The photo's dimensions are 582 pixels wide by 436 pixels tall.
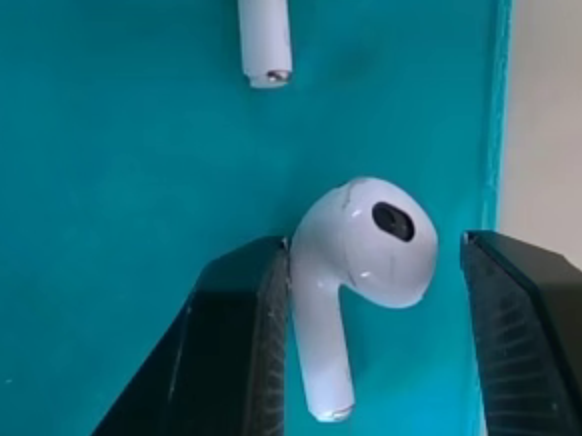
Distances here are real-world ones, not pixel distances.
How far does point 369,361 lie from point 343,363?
11 mm

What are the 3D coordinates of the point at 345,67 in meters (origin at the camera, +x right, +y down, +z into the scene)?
(0.008, -0.023, 0.119)

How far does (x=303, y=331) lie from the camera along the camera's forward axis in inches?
4.13

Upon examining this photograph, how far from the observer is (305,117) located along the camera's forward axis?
0.12m

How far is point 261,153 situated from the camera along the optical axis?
118 mm

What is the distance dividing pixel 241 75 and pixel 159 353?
0.183 feet

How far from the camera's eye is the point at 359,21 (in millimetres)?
119

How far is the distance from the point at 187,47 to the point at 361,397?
2.26 inches

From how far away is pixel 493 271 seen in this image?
0.09 metres

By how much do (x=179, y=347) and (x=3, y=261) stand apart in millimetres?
52

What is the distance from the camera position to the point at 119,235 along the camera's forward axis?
0.12 m

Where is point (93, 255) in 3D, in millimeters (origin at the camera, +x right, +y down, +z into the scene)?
(-28, 5, 115)

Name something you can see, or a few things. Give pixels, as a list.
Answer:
- tray floor (7, 117)

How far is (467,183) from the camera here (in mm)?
127

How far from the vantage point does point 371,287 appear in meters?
0.10
